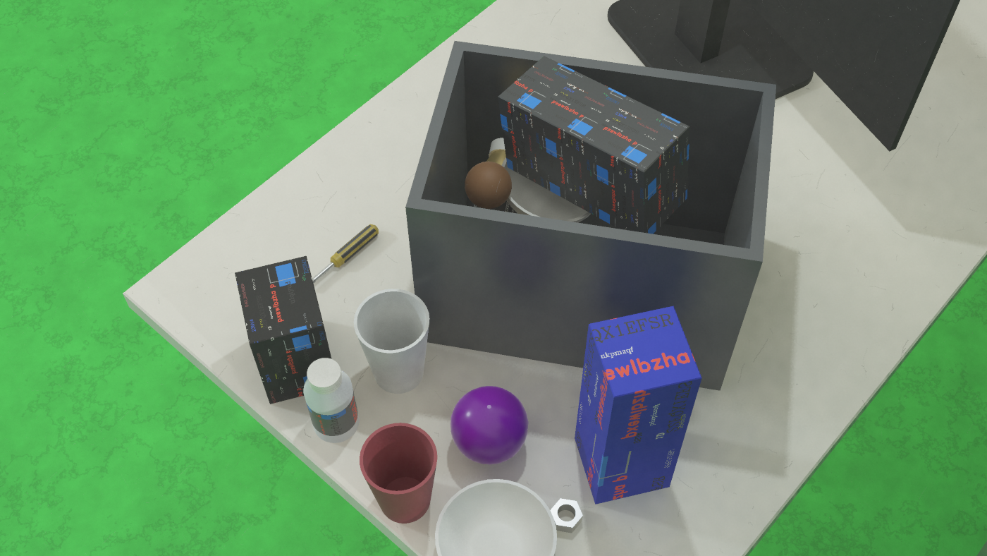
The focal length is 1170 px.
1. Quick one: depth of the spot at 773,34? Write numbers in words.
one hundred forty centimetres
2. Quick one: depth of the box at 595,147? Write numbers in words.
ninety-eight centimetres
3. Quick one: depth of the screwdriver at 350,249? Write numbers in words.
one hundred twenty-two centimetres
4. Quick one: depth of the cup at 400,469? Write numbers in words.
one hundred seven centimetres
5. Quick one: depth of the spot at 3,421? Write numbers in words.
one hundred ninety-five centimetres
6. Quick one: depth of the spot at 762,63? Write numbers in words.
one hundred thirty-seven centimetres
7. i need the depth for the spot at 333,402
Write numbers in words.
one hundred five centimetres
